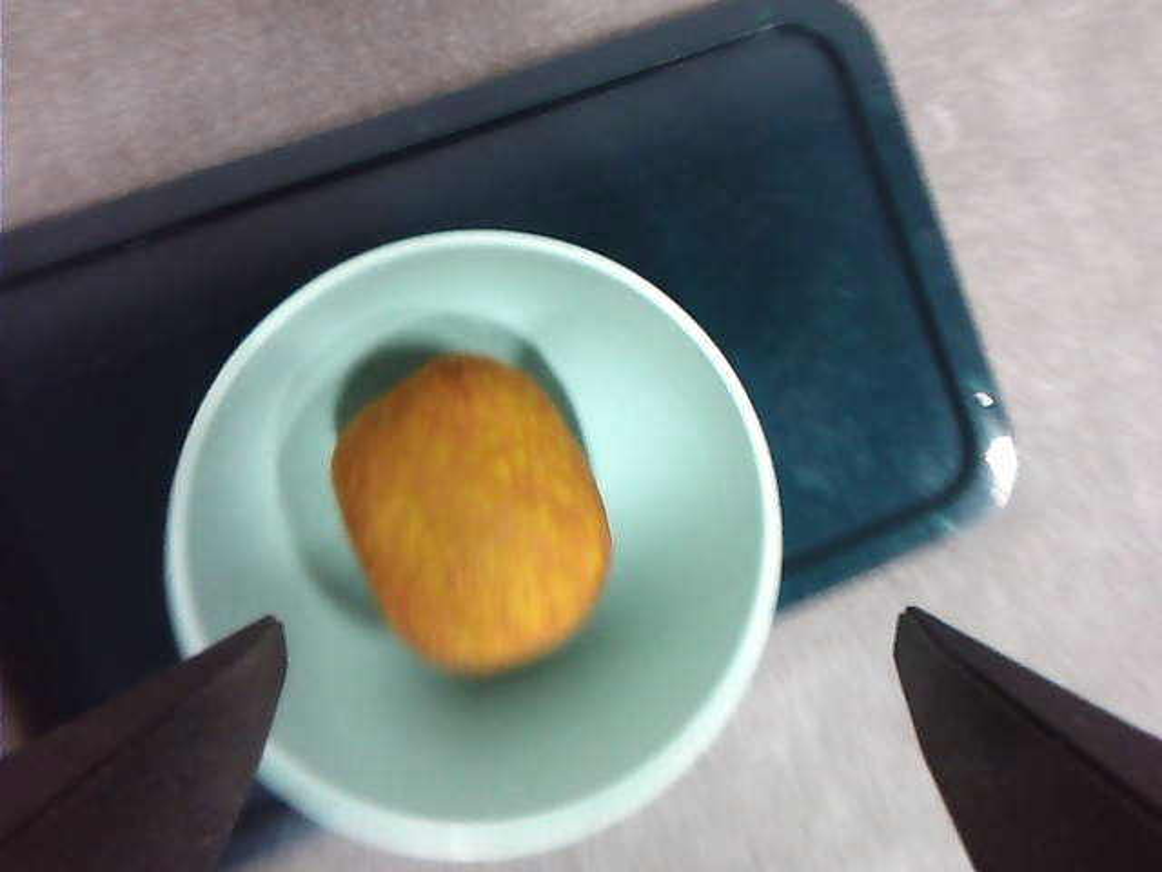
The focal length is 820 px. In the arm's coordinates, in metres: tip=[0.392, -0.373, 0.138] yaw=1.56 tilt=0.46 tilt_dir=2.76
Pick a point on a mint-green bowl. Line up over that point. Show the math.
Mint-green bowl: at (699, 409)
Where the gripper would land: (553, 590)
Offset right in the image ≈ 0.034 m
Offset up in the image ≈ 0.040 m
Image right, in the arm's axes = (cos(yaw), sin(yaw)) = (cos(1.56), sin(1.56)) = (0.011, 1.000)
Image up, in the arm's axes = (-sin(yaw), cos(yaw)) = (-1.000, 0.011)
Move = offset right * image right + offset up * image up = 0.034 * (0.011, 1.000) + 0.040 * (-1.000, 0.011) = (-0.040, 0.034) m
Goal = tip + move = (0.392, -0.373) + (-0.040, 0.034) = (0.352, -0.339) m
Distance to move = sqrt((-0.040)^2 + 0.034^2) = 0.052 m
Lined up already (within 0.02 m)? 0.052 >= 0.02, so no
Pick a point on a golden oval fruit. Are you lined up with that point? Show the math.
Golden oval fruit: at (472, 513)
Where the gripper would land: (553, 590)
Offset right in the image ≈ -0.018 m
Offset up in the image ≈ 0.017 m
Image right, in the arm's axes = (cos(yaw), sin(yaw)) = (cos(1.56), sin(1.56)) = (0.011, 1.000)
Image up, in the arm's axes = (-sin(yaw), cos(yaw)) = (-1.000, 0.011)
Move = offset right * image right + offset up * image up = -0.018 * (0.011, 1.000) + 0.017 * (-1.000, 0.011) = (-0.017, -0.018) m
Goal = tip + move = (0.392, -0.373) + (-0.017, -0.018) = (0.375, -0.391) m
Distance to move = sqrt((-0.017)^2 + (-0.018)^2) = 0.025 m
Lined up (within 0.02 m)? 0.025 >= 0.02, so no
